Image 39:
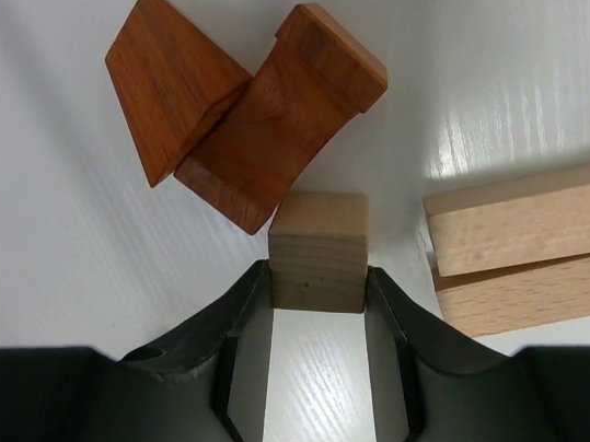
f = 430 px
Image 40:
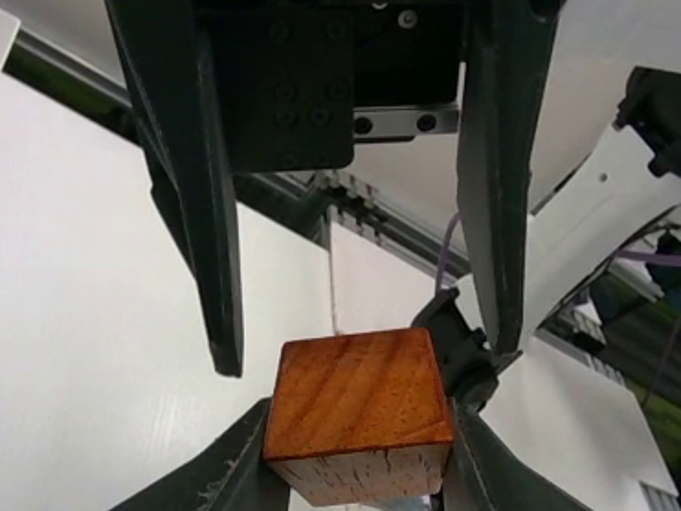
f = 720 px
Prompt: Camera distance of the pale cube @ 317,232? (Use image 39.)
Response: 5.1in

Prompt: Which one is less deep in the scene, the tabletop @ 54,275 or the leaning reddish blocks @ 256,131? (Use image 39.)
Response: the leaning reddish blocks

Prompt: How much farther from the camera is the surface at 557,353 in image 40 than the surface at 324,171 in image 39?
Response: 36.2in

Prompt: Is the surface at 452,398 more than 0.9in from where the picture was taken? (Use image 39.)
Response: yes

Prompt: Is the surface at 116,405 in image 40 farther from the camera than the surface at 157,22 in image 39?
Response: yes

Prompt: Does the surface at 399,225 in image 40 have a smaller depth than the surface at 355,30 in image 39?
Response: no

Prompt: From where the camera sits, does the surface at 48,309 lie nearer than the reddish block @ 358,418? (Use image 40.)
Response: no

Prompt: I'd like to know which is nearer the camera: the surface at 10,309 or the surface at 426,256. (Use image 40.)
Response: the surface at 10,309

